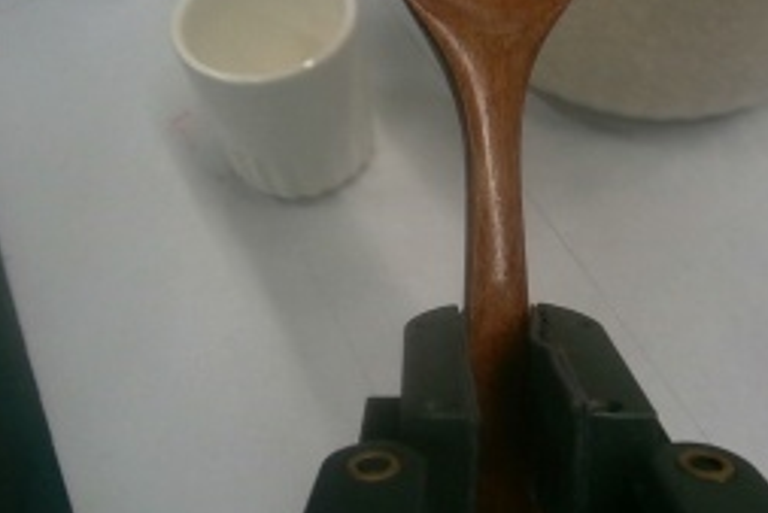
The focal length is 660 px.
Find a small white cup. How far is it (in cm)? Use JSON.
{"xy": [262, 19], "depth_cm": 25.0}
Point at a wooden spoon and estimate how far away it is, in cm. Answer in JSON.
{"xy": [487, 4], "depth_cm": 10.0}
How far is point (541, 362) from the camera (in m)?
0.088
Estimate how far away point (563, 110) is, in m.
0.286
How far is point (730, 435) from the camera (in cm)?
22.3
